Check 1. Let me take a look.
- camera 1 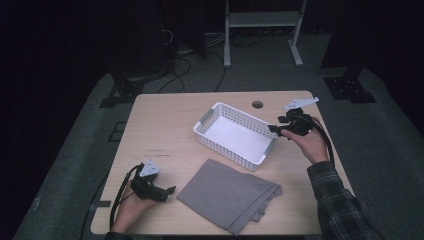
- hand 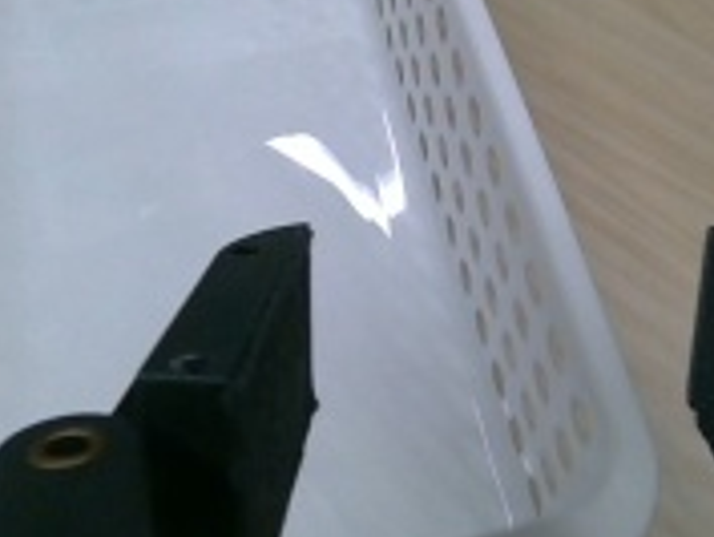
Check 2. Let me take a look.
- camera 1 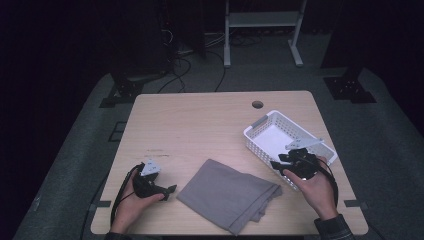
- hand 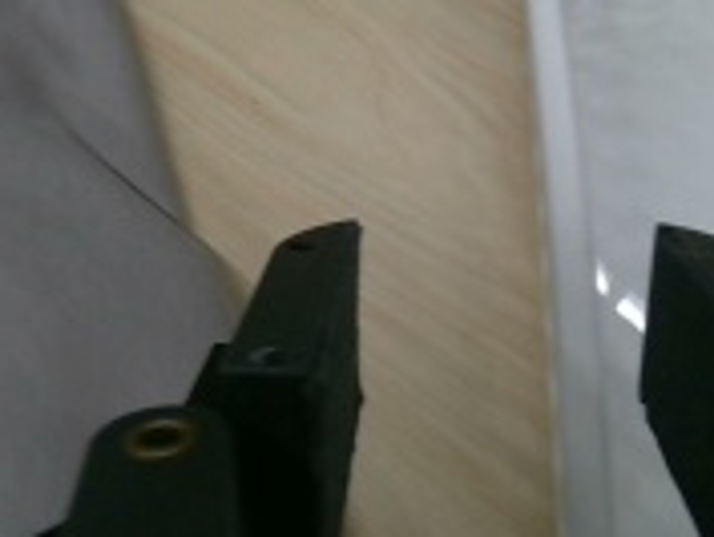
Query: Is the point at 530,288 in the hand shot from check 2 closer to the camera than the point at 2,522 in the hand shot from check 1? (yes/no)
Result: no
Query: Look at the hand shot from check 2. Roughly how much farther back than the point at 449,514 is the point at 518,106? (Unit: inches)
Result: about 1.6 inches
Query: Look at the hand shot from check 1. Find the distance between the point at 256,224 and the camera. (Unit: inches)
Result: about 9.7 inches
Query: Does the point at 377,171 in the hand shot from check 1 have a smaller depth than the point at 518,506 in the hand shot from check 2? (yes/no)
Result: no
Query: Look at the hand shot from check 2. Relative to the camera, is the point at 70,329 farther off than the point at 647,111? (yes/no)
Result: no
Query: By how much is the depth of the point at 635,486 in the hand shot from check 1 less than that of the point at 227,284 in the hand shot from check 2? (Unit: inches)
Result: 2.9 inches
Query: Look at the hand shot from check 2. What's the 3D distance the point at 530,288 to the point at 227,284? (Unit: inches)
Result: about 2.8 inches
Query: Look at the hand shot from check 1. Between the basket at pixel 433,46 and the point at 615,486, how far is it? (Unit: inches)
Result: about 4.6 inches
